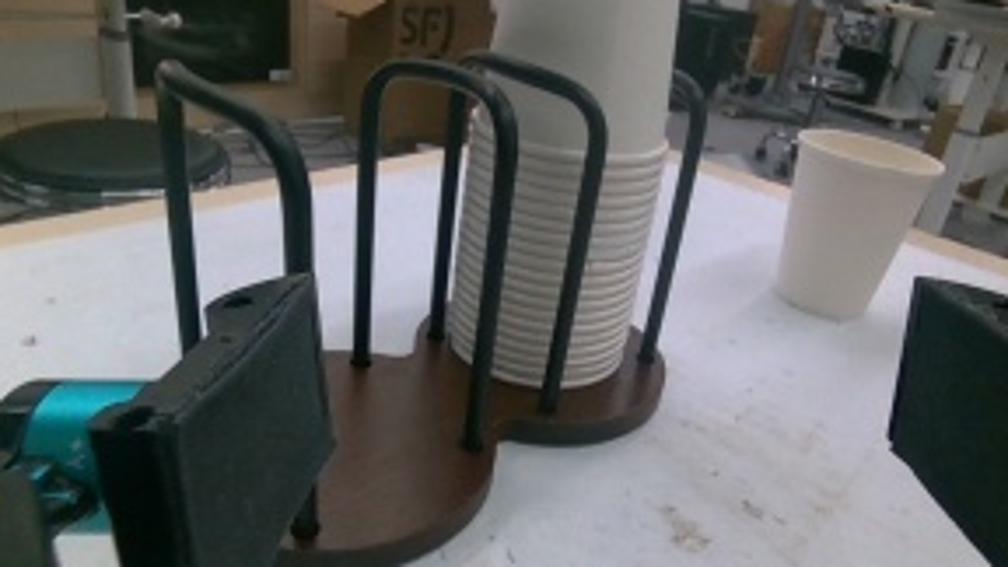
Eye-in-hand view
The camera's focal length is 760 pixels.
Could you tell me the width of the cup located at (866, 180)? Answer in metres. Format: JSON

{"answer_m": 0.06}

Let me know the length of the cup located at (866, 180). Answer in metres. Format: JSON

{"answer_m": 0.11}

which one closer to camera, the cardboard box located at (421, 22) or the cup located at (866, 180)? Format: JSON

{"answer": "cup"}

